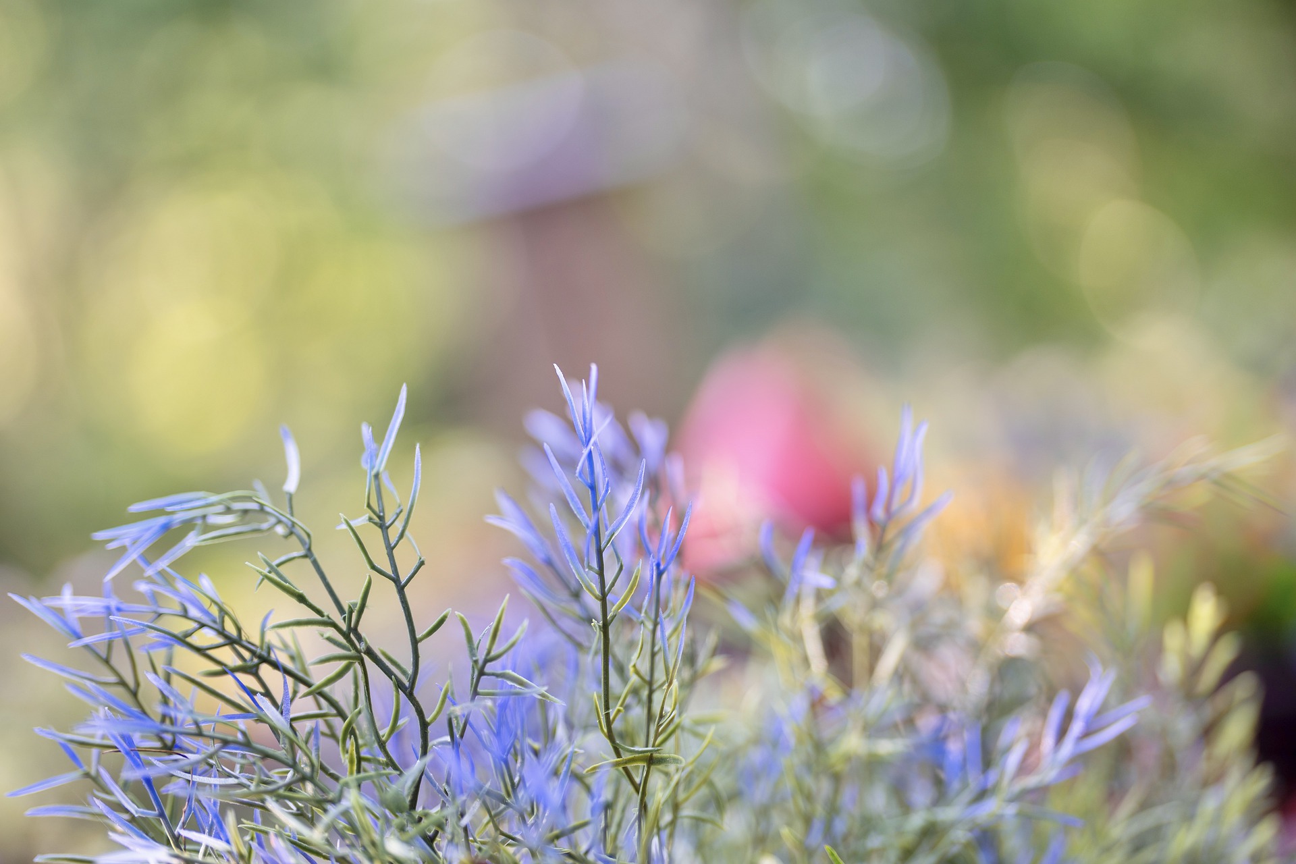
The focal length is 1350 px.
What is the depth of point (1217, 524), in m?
0.31
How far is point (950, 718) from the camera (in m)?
0.22
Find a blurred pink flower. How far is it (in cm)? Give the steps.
Location: (762, 457)
Opposite edges: (742, 561), (780, 352)
Apparent size = sqrt((780 - 742)^2 + (561 - 352)^2) = 212 px
Physical size ≈ 6.0 cm
Depth = focal length * physical size / apparent size = 1350 * 6.0 / 212 = 38.2 cm
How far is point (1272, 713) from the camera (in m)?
0.27
